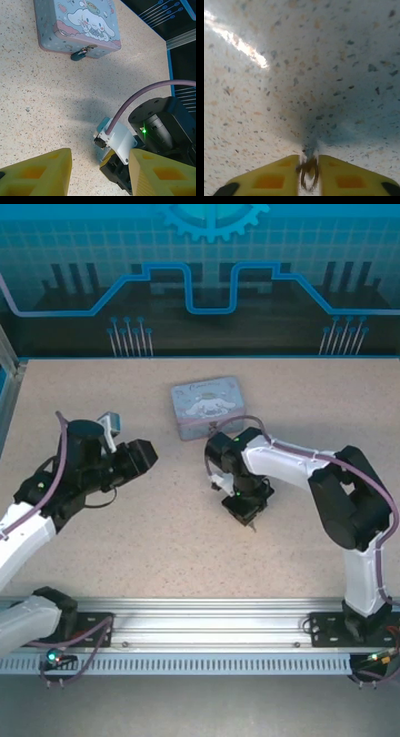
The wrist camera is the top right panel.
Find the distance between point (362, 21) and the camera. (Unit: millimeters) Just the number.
63
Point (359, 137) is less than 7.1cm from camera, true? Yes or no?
No.
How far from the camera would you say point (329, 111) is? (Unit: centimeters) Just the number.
8.7
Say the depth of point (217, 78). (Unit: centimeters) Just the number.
8.0
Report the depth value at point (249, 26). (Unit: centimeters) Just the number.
6.6
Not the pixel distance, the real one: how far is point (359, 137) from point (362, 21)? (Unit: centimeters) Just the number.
6.0
